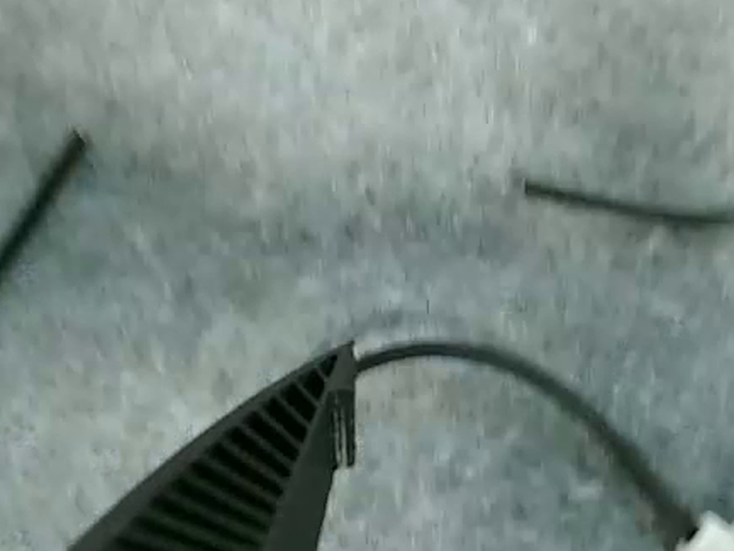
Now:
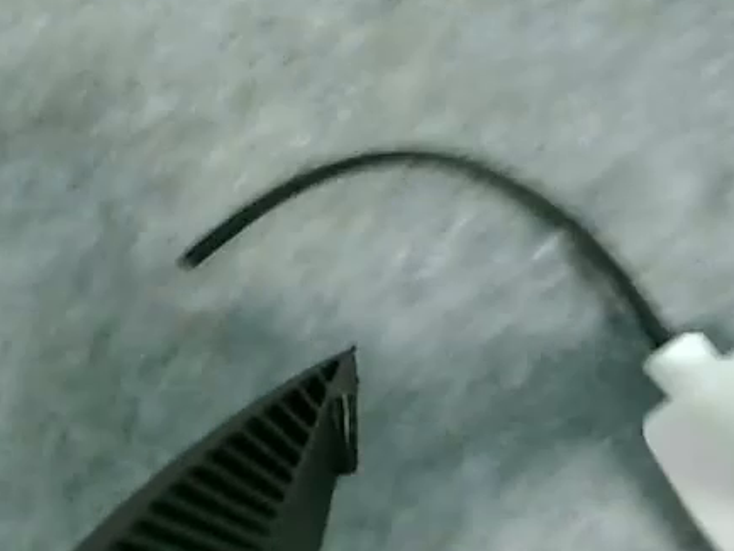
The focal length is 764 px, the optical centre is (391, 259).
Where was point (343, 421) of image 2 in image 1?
on the gripper
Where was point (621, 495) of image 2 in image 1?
out of view
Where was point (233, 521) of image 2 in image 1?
on the gripper
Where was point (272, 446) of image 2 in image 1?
on the gripper
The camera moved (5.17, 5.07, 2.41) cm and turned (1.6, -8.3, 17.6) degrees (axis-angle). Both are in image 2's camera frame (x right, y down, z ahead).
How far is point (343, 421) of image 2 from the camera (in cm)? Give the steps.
In image 1: it moves with the camera, so can't triangulate
Depth by eye ≈ 11.7 cm
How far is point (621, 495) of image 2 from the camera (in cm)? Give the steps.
In image 1: out of view, so can't triangulate
Depth by eye ≈ 16.0 cm
